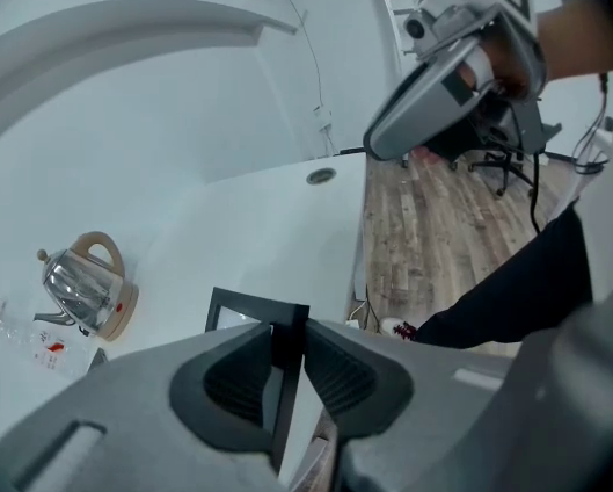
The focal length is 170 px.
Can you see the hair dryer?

No.

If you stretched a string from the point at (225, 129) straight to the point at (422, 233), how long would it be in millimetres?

1352 millimetres.

